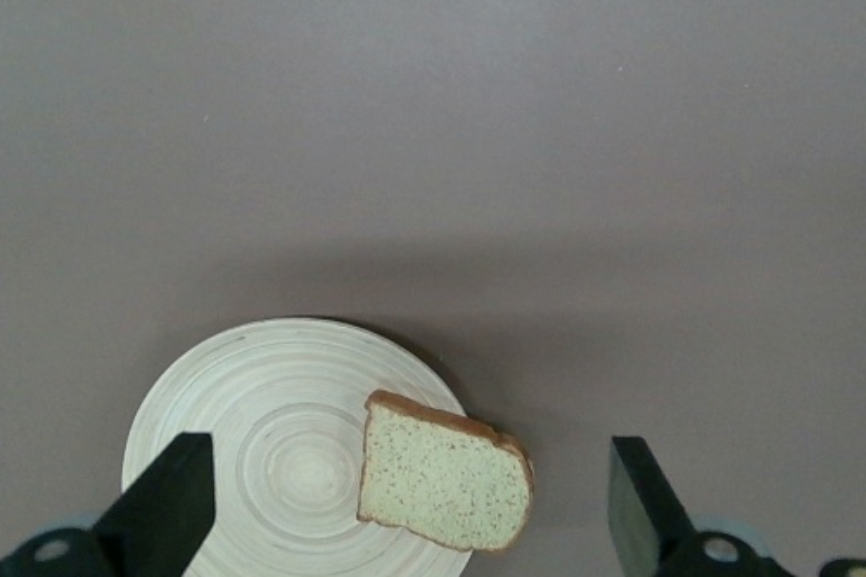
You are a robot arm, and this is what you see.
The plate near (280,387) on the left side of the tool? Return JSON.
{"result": true}

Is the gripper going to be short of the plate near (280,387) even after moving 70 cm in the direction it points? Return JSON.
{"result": false}

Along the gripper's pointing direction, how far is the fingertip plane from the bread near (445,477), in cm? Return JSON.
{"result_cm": 35.1}

